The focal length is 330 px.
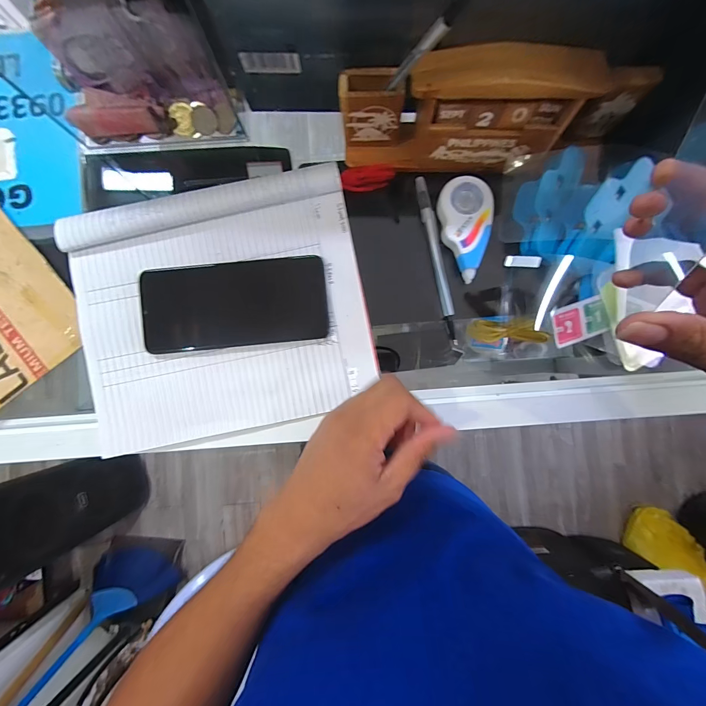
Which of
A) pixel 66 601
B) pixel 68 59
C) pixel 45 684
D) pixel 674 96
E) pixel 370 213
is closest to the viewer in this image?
pixel 674 96

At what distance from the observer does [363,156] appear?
0.310 metres

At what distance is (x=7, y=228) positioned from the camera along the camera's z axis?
0.302 meters

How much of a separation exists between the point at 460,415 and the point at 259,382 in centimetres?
18.6

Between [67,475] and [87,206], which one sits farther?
[67,475]

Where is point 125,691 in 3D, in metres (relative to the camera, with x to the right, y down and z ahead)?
(-0.170, 0.253, 0.249)

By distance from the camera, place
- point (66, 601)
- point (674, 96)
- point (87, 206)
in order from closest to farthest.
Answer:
point (674, 96)
point (87, 206)
point (66, 601)

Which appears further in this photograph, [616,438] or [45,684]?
[616,438]

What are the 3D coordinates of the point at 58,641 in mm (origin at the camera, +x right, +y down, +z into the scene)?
(-951, 929, 1075)

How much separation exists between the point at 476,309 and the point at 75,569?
1703 millimetres

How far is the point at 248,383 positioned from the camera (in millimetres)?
299

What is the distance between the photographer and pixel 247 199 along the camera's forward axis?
0.286m

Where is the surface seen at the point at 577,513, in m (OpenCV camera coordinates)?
(0.896, 0.643, 1.332)

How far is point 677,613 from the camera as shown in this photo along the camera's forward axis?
882mm

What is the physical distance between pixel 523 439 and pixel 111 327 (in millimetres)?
1436

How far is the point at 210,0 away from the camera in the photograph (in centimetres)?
21.6

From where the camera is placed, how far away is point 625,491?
1336 mm

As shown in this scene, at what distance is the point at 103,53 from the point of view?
262 mm

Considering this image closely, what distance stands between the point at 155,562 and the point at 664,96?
1751 millimetres

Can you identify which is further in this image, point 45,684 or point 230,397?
point 45,684

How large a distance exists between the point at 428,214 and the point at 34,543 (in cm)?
122.5

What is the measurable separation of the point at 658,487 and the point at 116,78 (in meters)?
1.932

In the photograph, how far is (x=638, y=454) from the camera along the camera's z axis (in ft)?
4.530
